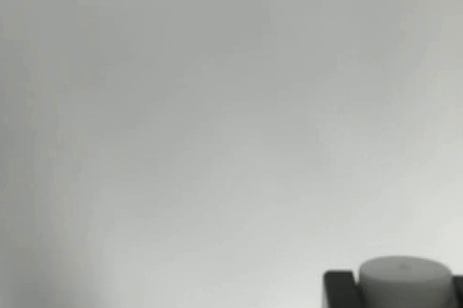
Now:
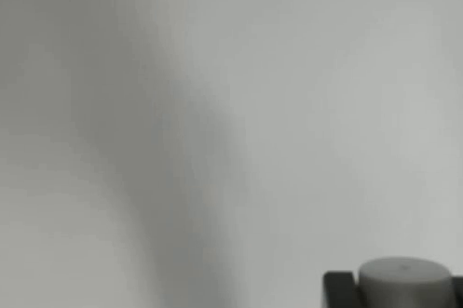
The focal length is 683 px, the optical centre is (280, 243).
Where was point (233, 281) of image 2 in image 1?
[14, 256]
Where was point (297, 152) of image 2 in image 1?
[52, 93]
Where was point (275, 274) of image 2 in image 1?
[61, 235]
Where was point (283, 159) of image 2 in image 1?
[38, 105]
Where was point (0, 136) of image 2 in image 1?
out of view
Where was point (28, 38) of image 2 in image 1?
out of view
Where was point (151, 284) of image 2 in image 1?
out of view
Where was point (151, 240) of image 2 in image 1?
out of view
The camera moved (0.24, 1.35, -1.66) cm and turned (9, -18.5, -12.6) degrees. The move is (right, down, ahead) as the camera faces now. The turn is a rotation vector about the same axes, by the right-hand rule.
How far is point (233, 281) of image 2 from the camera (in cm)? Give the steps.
In image 1: (14, 256)
Lens distortion: small
With the camera's turn undone = (14, 256) rotated by (-9, 18.5, 12.6) degrees = (236, 328)
Shift in y = 328 - 281 = 47 px
Pixels from centre = 328 - 243 = 85 px
Depth = (focal length * move down - pixels from centre * move ahead) / shift = (683 * 1.35 - 85 * (-1.66)) / 47 = (922.05 - (-141.1)) / 47 = 1063.15 / 47 = 22.6 cm
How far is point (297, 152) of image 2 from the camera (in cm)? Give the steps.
In image 1: (52, 93)
Lens distortion: small
With the camera's turn undone = (52, 93) rotated by (-9, 18.5, 12.6) degrees = (306, 187)
Shift in y = 187 - 152 = 35 px
Pixels from centre = 187 - 243 = -56 px
Depth = (focal length * move down - pixels from centre * move ahead) / shift = (683 * 1.35 - (-56) * (-1.66)) / 35 = (922.05 - 92.96) / 35 = 829.09 / 35 = 23.7 cm
